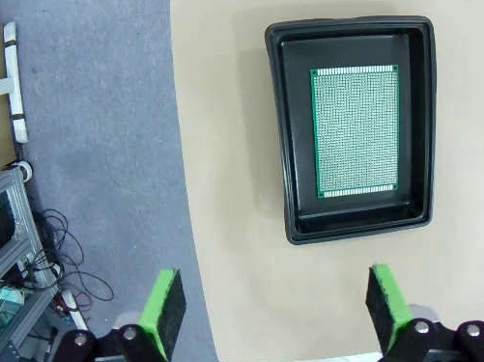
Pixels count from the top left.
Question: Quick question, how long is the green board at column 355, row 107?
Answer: 11.9 centimeters or so.

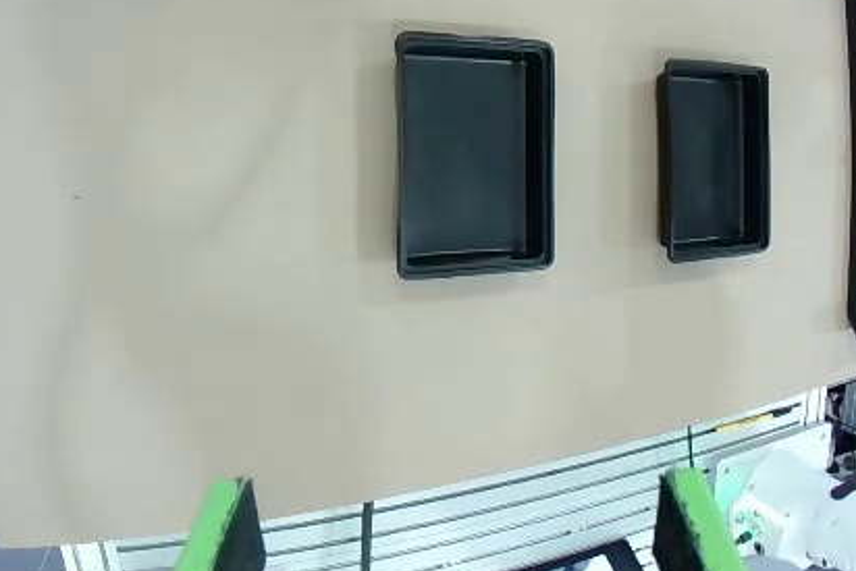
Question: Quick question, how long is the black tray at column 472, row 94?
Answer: 18.9 centimeters or so.

